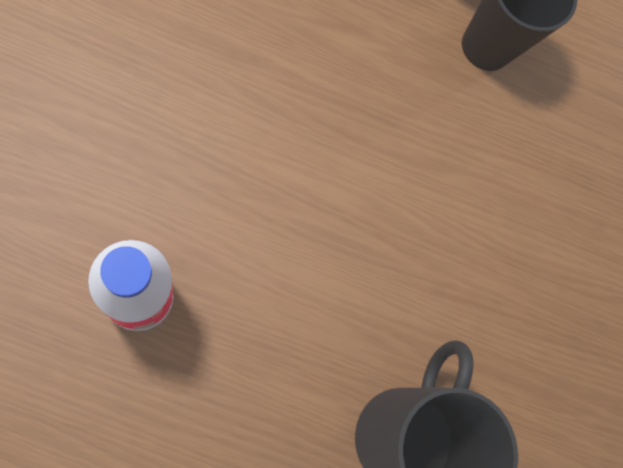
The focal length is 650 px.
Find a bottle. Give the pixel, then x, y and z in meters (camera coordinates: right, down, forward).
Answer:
(131,285), at (-0.108, 0.031, 0.387)

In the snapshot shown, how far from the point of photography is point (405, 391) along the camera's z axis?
0.47m

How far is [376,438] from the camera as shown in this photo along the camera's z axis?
1.495 feet

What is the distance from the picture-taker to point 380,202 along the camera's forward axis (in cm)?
55.9

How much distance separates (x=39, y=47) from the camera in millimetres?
533

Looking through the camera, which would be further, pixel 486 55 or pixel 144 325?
pixel 486 55

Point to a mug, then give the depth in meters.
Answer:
[437,424], 0.521 meters

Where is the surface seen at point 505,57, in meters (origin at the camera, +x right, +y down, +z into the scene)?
(0.168, -0.153, 0.575)

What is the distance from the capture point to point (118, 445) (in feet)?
1.56

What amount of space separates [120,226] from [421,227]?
0.820ft

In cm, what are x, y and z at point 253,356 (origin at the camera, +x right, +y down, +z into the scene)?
(-4.5, 9.6, 50.9)

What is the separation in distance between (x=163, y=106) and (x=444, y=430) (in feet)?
1.14

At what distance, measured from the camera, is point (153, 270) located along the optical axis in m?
0.41

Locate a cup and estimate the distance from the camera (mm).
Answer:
(508, 34), 538 mm

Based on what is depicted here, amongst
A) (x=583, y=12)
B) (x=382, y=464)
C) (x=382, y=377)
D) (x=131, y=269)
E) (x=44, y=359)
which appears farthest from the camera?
(x=583, y=12)

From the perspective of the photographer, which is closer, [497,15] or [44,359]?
[44,359]

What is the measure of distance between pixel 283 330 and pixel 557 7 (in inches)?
13.78

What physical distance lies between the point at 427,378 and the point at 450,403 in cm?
2.5

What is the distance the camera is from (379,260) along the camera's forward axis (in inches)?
21.53

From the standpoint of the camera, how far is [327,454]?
50.3cm
